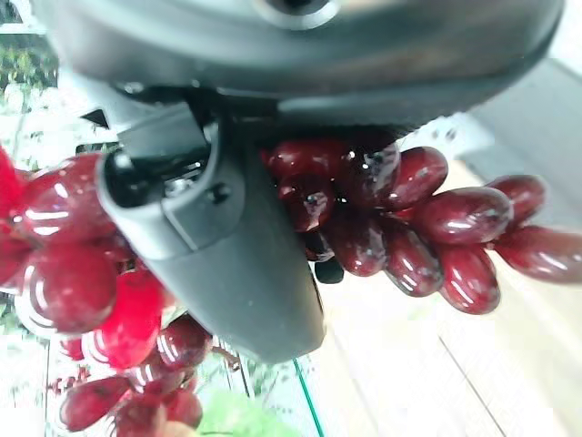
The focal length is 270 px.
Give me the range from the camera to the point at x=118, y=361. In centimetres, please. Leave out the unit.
8
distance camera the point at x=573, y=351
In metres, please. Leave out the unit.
0.24
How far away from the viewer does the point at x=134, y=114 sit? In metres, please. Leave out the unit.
0.05
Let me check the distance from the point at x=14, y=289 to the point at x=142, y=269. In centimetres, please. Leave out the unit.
3
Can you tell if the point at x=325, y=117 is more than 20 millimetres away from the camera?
yes
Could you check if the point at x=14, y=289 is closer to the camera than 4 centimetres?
no
